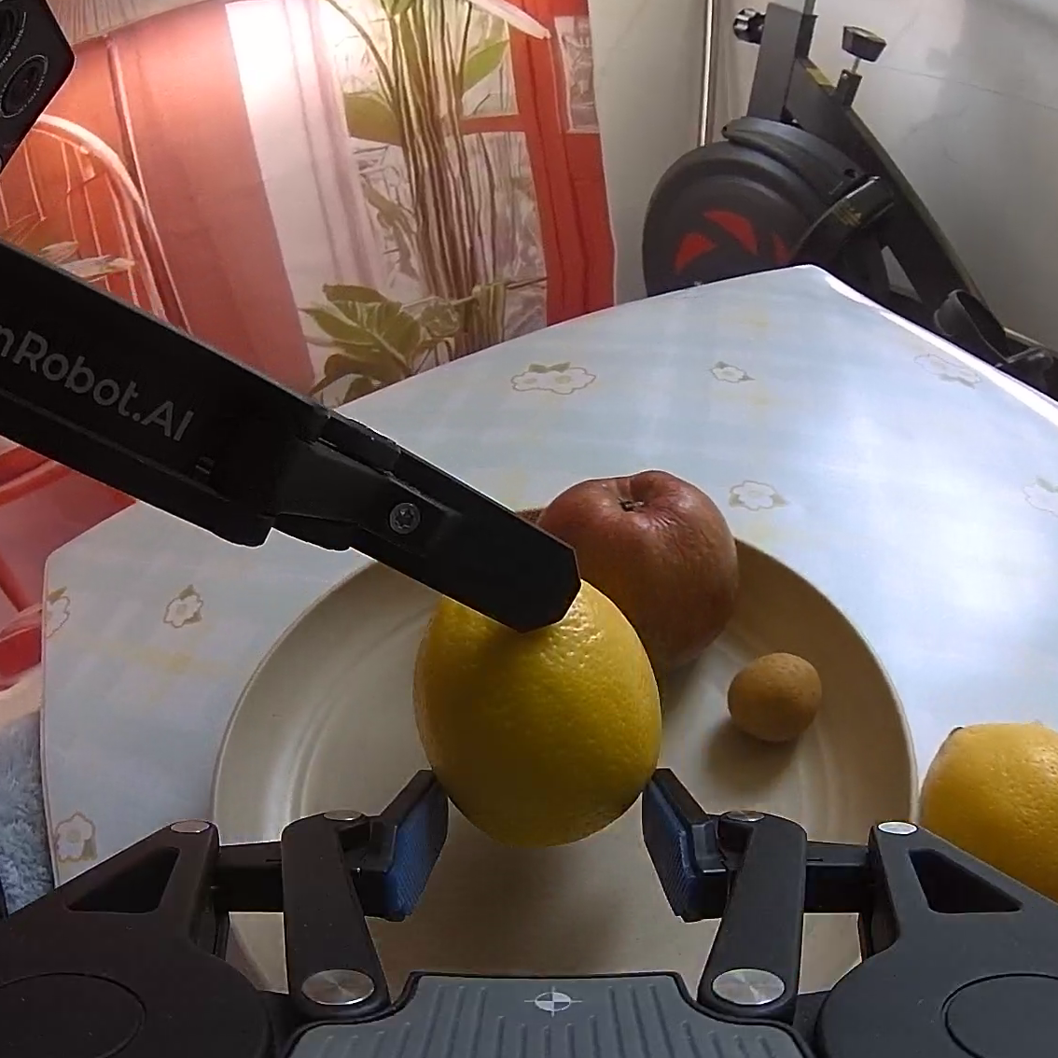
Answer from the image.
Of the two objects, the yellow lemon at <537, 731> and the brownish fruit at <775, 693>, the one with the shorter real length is the brownish fruit.
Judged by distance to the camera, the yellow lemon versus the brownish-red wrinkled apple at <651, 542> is closer.
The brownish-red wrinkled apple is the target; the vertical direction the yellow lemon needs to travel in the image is up.
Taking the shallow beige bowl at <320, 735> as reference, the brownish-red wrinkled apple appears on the right side in the photo.
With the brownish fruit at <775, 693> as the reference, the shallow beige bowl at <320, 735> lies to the left in the picture.
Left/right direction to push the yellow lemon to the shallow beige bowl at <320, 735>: left.
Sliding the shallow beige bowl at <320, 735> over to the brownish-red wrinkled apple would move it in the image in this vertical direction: up.
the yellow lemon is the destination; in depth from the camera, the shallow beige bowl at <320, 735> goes closer
